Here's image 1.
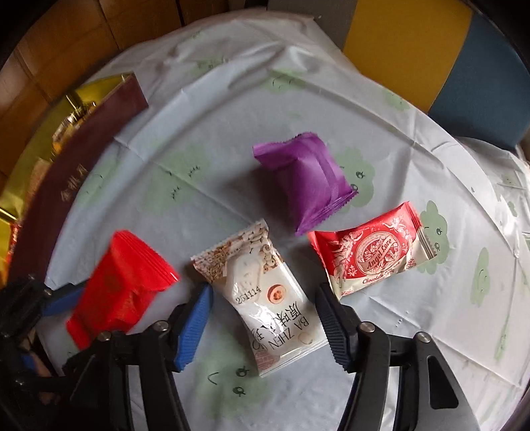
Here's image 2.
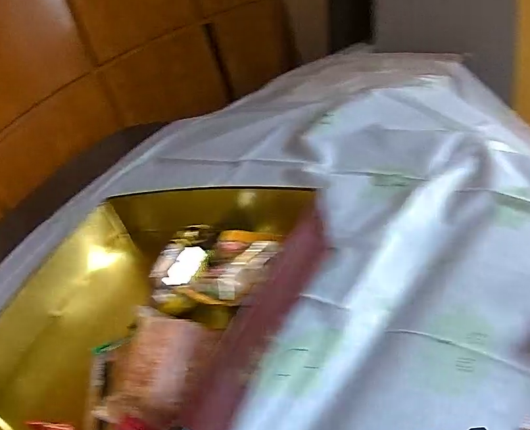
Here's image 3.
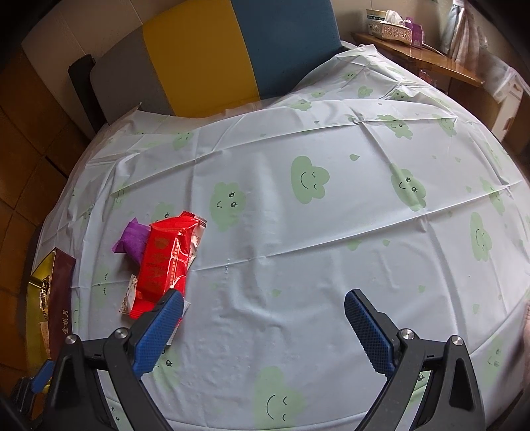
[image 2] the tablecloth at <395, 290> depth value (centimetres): 27.0
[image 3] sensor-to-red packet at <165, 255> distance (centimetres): 18.1
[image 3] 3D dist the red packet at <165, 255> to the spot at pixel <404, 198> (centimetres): 25.8
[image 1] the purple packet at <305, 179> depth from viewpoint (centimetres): 11.5
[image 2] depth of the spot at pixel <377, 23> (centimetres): 94.1
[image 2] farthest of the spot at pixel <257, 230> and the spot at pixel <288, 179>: spot at pixel <288, 179>
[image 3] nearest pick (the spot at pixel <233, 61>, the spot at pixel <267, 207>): spot at pixel <267, 207>
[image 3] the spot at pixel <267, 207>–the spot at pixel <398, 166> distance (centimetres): 17.3
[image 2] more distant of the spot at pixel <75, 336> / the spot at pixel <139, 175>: spot at pixel <139, 175>
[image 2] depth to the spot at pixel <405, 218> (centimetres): 31.7
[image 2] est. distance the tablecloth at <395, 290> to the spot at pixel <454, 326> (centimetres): 5.5
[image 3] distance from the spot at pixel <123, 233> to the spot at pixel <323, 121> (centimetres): 31.2
